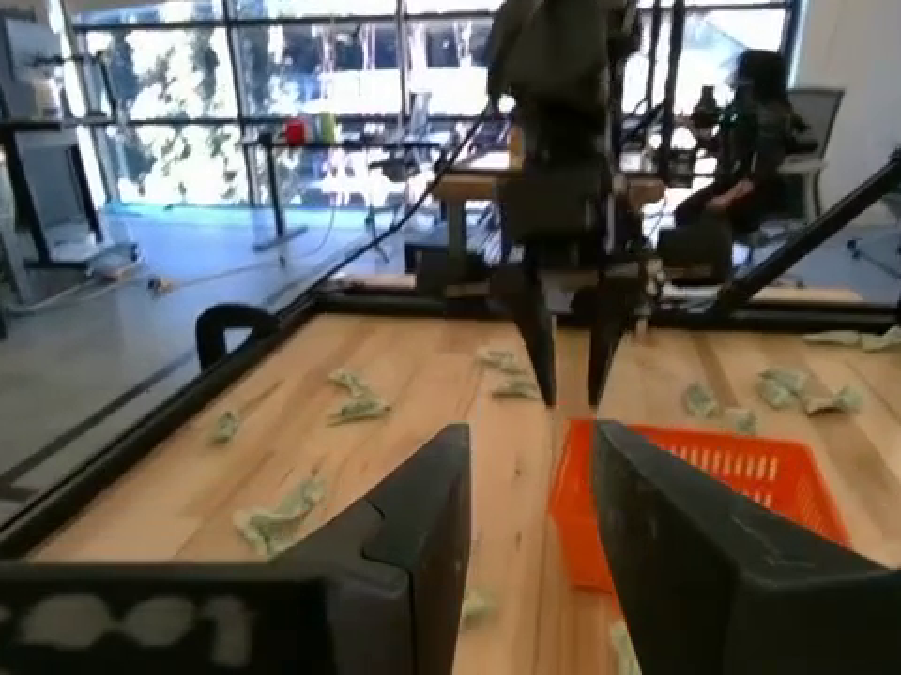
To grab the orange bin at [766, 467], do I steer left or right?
right
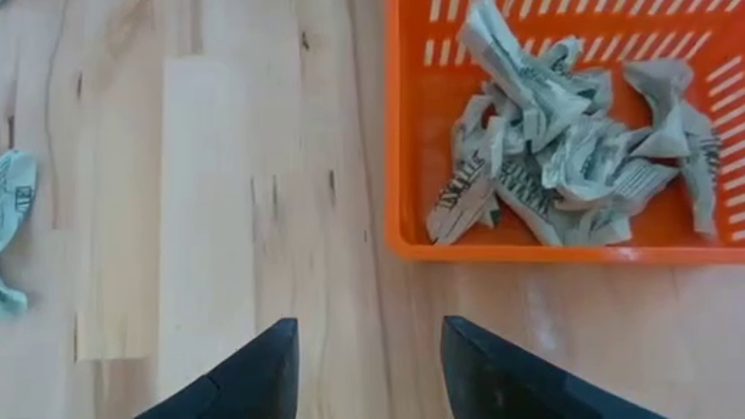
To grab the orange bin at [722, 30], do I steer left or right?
right
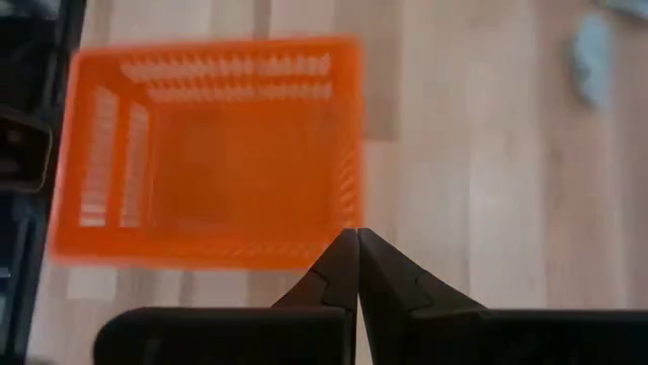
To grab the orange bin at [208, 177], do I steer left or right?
left
